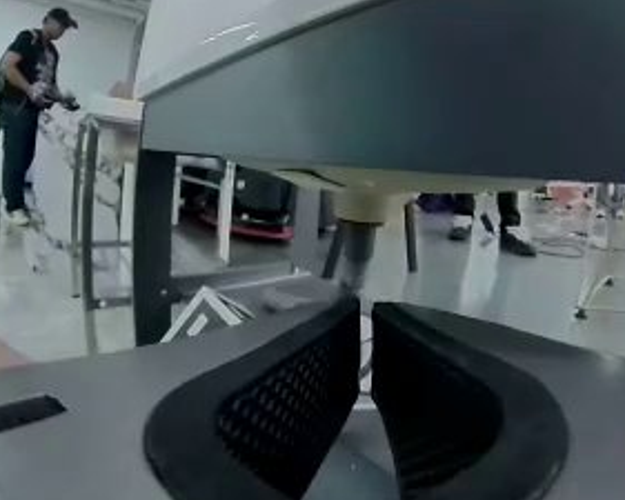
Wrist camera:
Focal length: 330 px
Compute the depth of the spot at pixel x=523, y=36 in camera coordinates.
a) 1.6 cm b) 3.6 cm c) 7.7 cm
c
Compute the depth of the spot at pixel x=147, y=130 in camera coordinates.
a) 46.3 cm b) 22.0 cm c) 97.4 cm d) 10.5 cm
a
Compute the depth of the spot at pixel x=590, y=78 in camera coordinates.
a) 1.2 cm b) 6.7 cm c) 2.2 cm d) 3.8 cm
b
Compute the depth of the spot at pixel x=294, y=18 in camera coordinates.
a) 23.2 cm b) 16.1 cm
b
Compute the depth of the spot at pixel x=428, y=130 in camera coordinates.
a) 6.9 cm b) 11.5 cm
b
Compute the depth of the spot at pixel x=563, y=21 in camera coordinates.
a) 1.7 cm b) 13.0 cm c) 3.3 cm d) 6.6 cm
d
